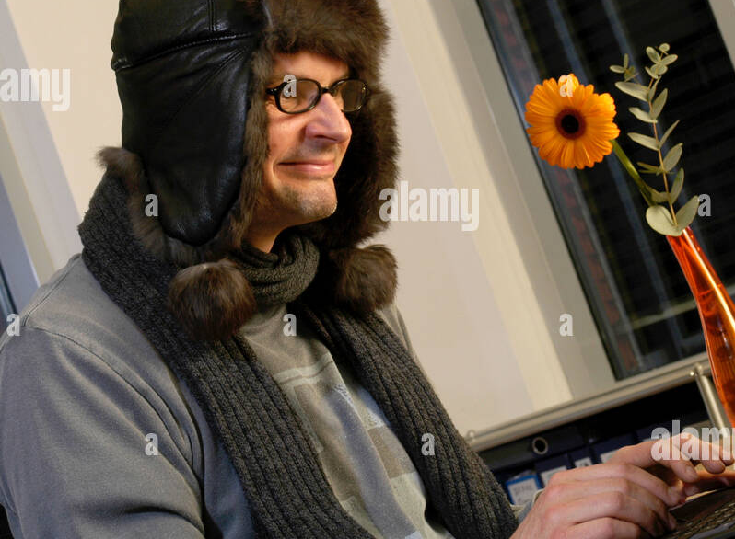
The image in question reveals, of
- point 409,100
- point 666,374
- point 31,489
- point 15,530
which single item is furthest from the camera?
point 409,100

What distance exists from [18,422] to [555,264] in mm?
1821

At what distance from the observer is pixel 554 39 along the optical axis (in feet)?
9.17

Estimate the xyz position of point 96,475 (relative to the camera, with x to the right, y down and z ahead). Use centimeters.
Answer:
(-28, 21, 110)

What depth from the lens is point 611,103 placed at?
1.69 m

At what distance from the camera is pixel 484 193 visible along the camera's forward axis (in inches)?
105

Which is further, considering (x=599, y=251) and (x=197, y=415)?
(x=599, y=251)

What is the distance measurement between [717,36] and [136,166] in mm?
1690

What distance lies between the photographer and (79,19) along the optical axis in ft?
8.13

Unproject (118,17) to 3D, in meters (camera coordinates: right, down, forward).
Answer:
(-0.35, -0.35, 1.49)

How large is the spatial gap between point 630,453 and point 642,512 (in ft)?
1.03

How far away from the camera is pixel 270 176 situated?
1436mm

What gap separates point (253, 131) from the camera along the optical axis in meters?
1.37

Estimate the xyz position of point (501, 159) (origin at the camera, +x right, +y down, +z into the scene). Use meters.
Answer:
(0.35, -0.29, 2.74)

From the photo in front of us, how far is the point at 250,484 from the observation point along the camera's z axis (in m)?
1.22

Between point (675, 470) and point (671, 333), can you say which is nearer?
point (675, 470)

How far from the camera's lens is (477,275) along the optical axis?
2.59 meters

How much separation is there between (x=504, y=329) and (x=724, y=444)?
105cm

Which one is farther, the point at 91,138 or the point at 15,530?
the point at 91,138

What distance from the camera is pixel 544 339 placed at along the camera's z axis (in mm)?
2656

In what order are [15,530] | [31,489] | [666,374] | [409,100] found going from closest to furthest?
1. [31,489]
2. [15,530]
3. [666,374]
4. [409,100]

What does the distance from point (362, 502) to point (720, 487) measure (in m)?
0.46

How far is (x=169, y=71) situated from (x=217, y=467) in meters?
0.52
